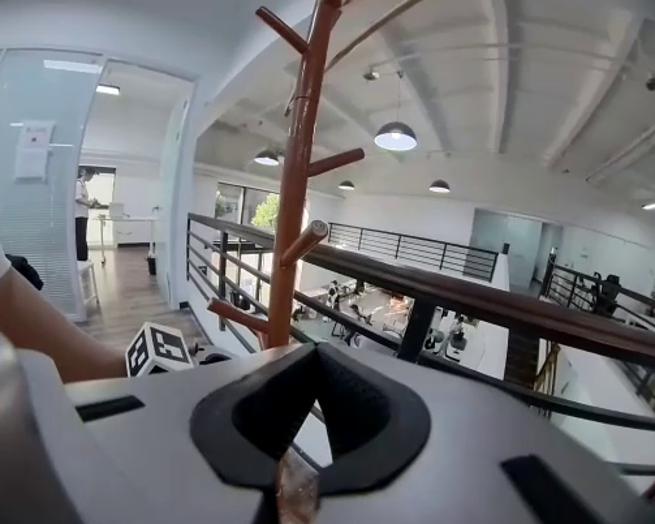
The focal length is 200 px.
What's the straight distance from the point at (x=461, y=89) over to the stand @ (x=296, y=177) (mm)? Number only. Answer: 4190
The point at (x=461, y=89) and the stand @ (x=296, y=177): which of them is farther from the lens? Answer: point at (x=461, y=89)
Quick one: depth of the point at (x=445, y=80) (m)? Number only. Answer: 2.176
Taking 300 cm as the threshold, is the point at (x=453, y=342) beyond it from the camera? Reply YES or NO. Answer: YES
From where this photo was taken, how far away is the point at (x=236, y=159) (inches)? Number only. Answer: 172.8
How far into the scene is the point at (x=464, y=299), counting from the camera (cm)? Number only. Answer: 42.5
